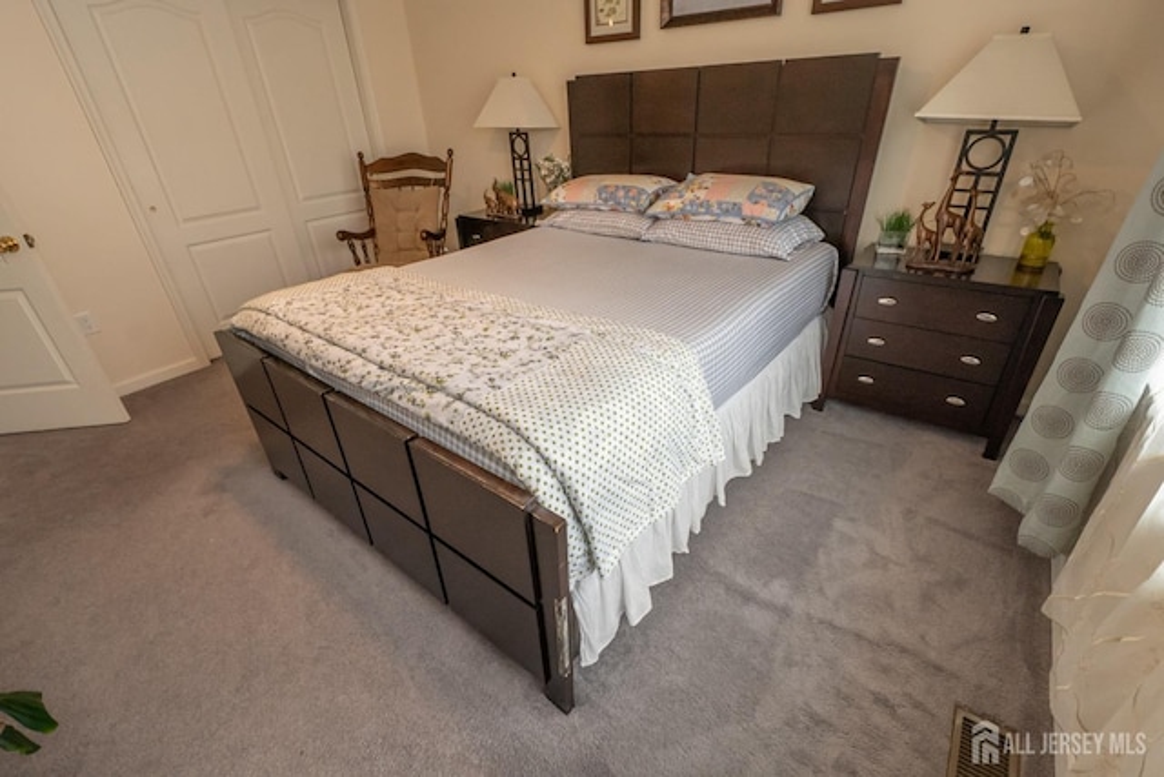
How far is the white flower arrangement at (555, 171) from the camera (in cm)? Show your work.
Edge pixels: (547, 154), (561, 185)
Real size ≈ 20.6 cm
Apparent size = √((561 - 547)² + (185 - 154)²) = 34 px
Focal length ≈ 510 px
Distance = focal length · real size / apparent size = 510 · 20.6 / 34 = 309.0 cm
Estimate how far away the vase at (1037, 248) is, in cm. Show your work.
Edge pixels: (1046, 221), (1030, 269)
Real size ≈ 19.1 cm
Apparent size = √((1046 - 1030)² + (269 - 221)²) = 51 px
Distance = focal length · real size / apparent size = 510 · 19.1 / 51 = 191.0 cm
